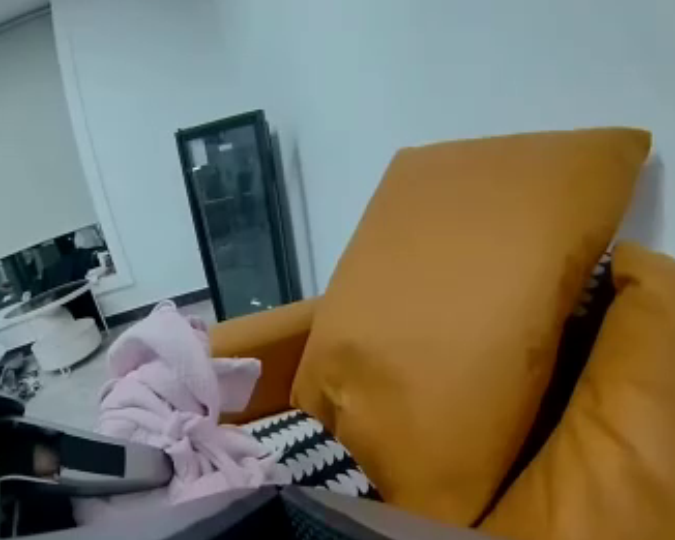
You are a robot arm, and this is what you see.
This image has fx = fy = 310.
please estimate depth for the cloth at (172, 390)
The camera is 0.199 m from the cloth at (172, 390).
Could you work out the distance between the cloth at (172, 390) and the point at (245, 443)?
0.069 m or so.
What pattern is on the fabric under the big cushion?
Black and white, in rows of leaf-like shapes
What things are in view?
A sofa with large cushions, a bundle of soft fabric, a tall glass-fronted cabinet, a round white table and a window with a blind are in view.
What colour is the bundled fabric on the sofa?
The bundled fabric is pale pink.
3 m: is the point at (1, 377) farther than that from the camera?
No
